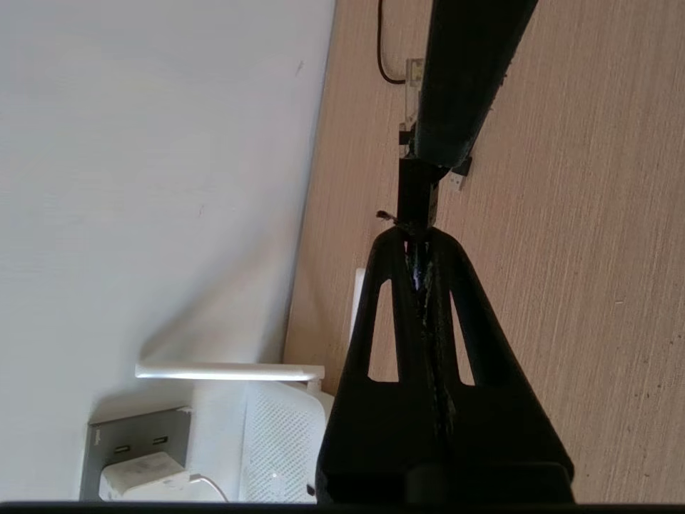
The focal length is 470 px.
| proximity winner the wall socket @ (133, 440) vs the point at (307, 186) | The wall socket @ (133, 440). |
